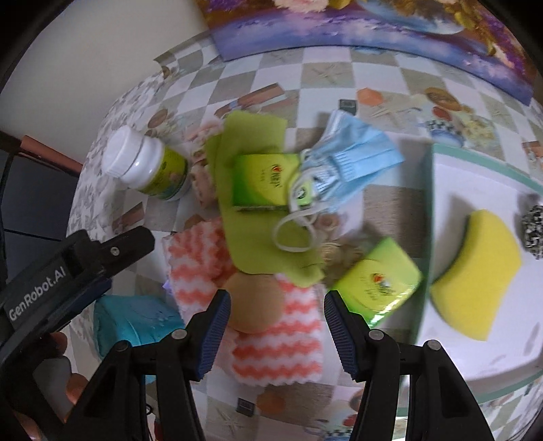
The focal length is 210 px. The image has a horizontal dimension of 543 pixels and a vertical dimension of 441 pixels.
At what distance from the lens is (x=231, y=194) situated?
0.173 m

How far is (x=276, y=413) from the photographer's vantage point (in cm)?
15.5

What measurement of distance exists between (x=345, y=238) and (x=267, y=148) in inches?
4.07

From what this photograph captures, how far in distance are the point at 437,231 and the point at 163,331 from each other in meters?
0.258

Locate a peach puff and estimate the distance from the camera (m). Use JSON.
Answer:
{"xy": [254, 302], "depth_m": 0.139}

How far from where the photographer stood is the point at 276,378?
0.134 metres

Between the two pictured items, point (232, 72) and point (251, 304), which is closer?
point (251, 304)

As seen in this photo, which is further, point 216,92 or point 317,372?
point 216,92

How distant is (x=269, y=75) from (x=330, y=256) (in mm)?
246

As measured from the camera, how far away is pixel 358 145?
0.459 ft

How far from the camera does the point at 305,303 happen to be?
6.14 inches

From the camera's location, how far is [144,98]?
0.317 metres

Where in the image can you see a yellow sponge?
(482, 274)

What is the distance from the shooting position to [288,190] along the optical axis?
0.516 feet

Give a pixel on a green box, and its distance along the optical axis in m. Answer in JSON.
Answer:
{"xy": [261, 179], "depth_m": 0.160}

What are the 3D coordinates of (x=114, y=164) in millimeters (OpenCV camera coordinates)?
(-137, -64, 130)

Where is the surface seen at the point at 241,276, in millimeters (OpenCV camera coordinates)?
(-24, 27, 142)

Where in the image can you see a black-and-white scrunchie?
[534, 227]

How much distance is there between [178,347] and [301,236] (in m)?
0.118

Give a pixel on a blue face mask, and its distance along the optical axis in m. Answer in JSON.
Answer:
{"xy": [352, 159], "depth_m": 0.134}

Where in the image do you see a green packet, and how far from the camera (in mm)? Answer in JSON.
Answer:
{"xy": [380, 288], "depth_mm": 130}

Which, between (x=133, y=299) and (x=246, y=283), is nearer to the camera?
(x=246, y=283)

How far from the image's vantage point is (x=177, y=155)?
192 millimetres
